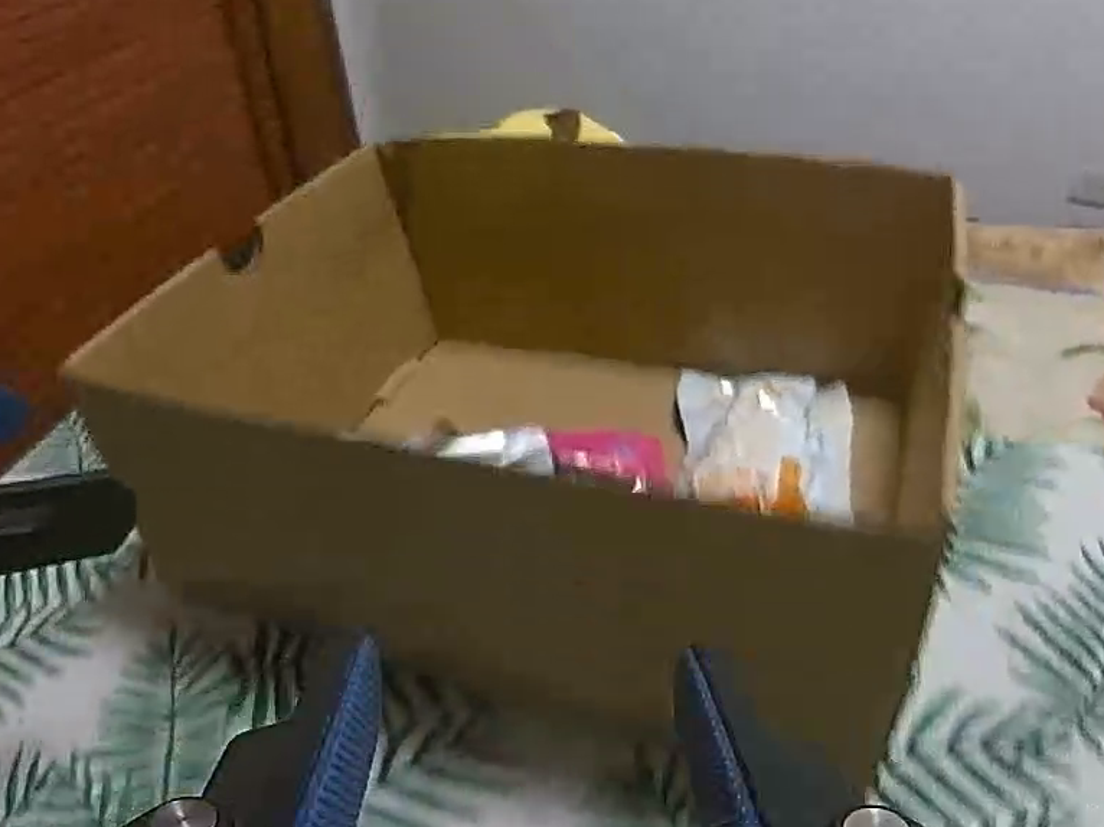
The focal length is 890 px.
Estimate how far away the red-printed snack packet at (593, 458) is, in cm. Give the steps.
Real size ≈ 4.9 cm
Edge pixels: (552, 456), (666, 463)
Size in the image = √((666 − 552)² + (463 − 456)²) = 114 px
Depth = focal length × real size ÷ size in the image = 890 × 4.9 ÷ 114 = 38.3 cm
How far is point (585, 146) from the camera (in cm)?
42.1
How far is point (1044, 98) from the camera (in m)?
1.605
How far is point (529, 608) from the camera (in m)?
0.265
